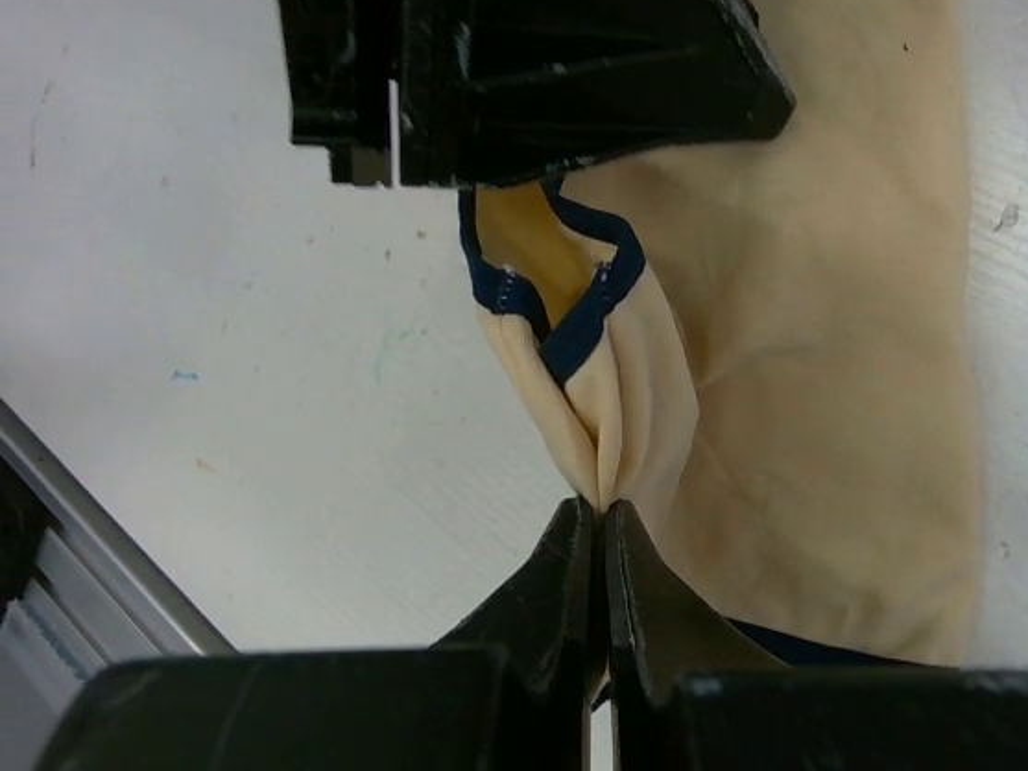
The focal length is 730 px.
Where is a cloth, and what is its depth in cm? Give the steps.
Position in the image: (724, 327)
Edges: (473, 287), (964, 270)
Apparent size = √((964 - 473)² + (287 - 270)²) = 491 px
True size ≈ 11.5 cm
Depth = focal length · true size / apparent size = 730 · 11.5 / 491 = 17.1 cm
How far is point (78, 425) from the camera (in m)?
0.33
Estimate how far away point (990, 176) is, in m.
0.17
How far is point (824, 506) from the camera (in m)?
0.18
